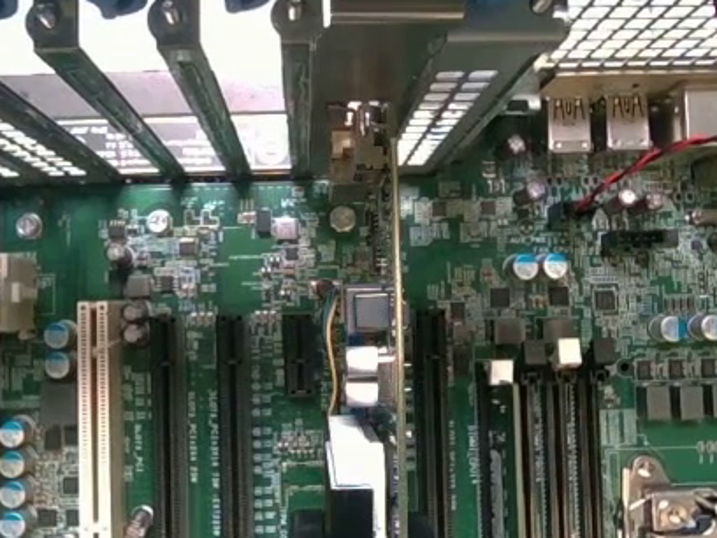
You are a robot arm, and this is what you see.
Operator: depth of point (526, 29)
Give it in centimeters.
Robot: About 11.7 centimeters.
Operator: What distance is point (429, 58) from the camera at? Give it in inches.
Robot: Maybe 4.9 inches.
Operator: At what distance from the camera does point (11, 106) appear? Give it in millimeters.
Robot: The depth is 139 millimeters.
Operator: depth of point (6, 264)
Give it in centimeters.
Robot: It's about 19.1 centimeters away.
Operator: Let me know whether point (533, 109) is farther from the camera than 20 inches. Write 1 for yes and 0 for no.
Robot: 0
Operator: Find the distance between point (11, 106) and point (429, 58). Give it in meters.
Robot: 0.086 meters
